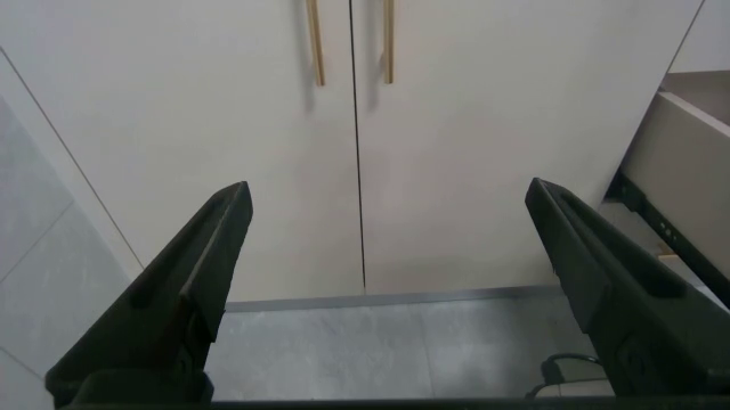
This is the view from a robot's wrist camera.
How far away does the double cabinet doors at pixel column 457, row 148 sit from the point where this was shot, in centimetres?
It's about 53.7 centimetres away.
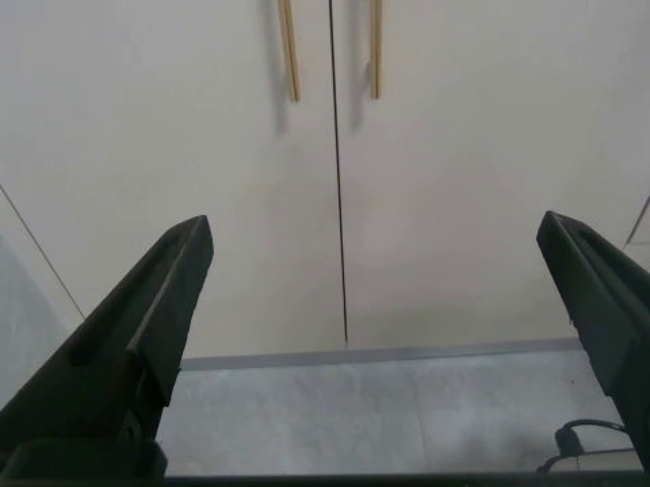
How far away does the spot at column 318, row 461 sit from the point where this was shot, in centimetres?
It's about 73.1 centimetres away.
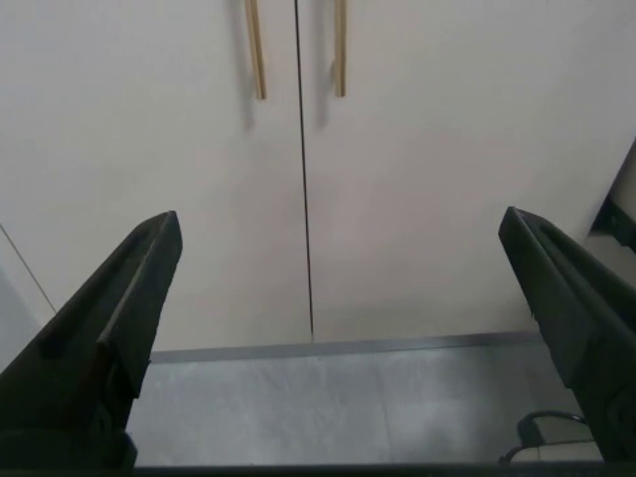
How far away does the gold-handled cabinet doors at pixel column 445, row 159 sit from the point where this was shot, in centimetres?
It's about 53.2 centimetres away.
